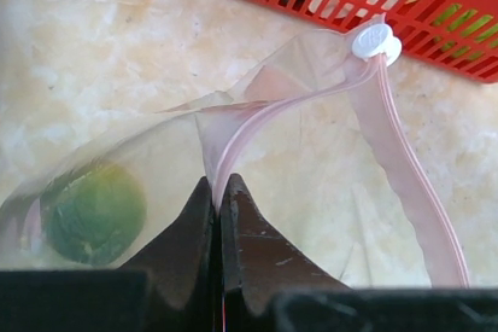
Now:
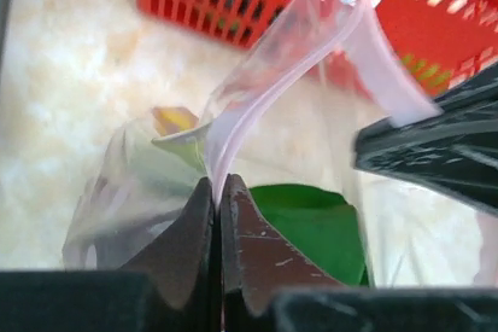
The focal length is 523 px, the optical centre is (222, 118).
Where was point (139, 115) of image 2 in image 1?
[151, 77]
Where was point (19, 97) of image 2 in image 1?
[23, 59]
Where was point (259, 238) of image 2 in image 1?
on the gripper
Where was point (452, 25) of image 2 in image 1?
out of view
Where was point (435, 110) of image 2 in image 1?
moved
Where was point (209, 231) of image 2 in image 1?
on the gripper
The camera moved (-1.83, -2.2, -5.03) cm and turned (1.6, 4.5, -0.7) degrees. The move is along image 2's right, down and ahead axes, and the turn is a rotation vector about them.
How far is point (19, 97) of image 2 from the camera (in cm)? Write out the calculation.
Match in image 1: (23, 59)
Lens distortion: small
Corrected for the turn = (23, 59) rotated by (-1.6, -4.5, 0.7) degrees = (-24, 69)
Shift in x = -24 − 19 = -43 px
Pixels from centre = -24 − 222 = -246 px
Depth = (focal length × move right − pixels from centre × move ahead) / shift = (523 × (-1.83) − (-246) × (-5.03)) / (-43) = (-957.09 − 1237.38) / (-43) = -2194.47 / (-43) = 51.0 cm
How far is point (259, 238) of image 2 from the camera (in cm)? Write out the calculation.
Match in image 1: it moves with the camera, so can't triangulate
Depth ≈ 9.9 cm
